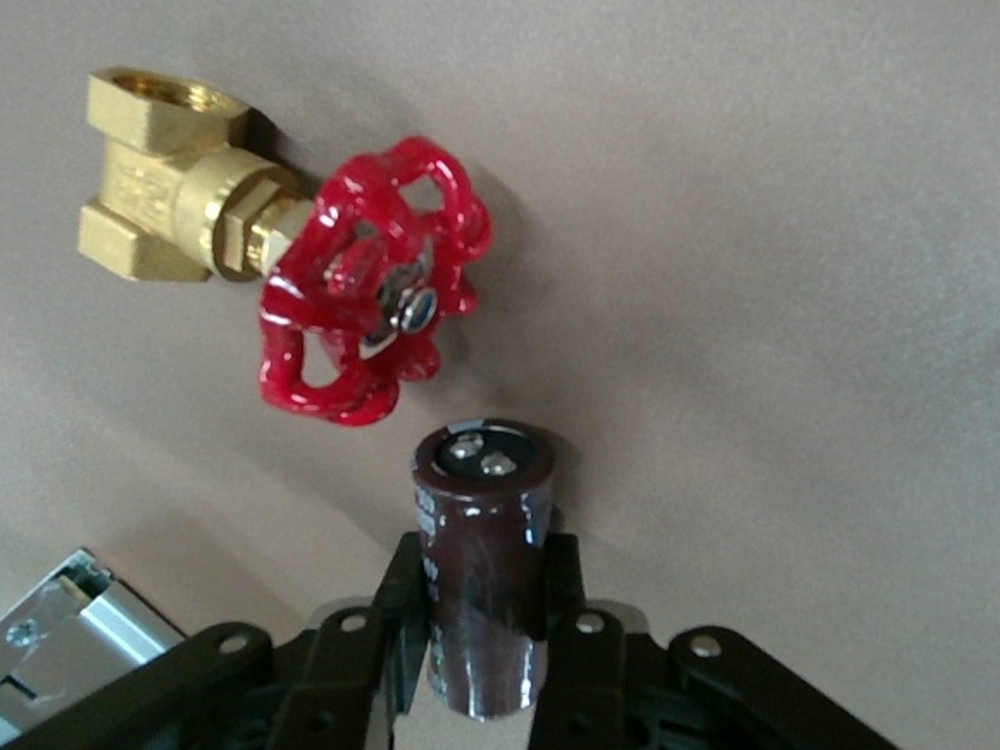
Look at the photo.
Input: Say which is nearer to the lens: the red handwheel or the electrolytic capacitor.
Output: The red handwheel
